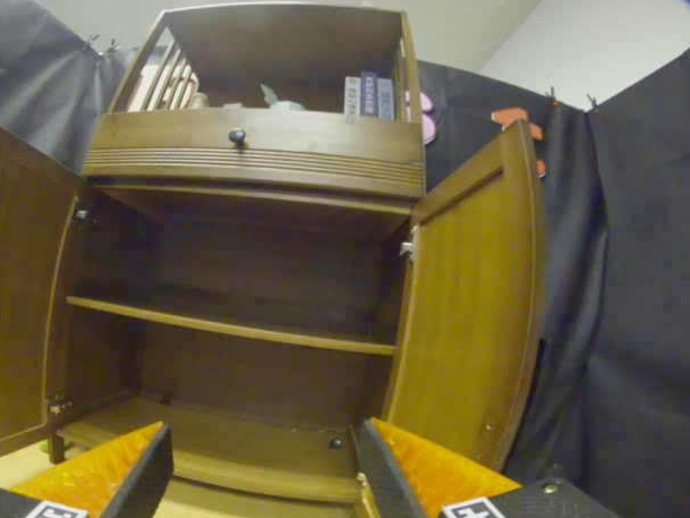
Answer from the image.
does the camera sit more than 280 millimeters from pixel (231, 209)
Yep.
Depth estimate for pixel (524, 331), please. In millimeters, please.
Approximately 217 millimeters.
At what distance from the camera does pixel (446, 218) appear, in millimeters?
Approximately 404 millimeters.
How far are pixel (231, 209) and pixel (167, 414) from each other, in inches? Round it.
Approximately 21 inches.
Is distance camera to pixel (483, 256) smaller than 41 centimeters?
Yep.
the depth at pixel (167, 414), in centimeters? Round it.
Approximately 68 centimeters.
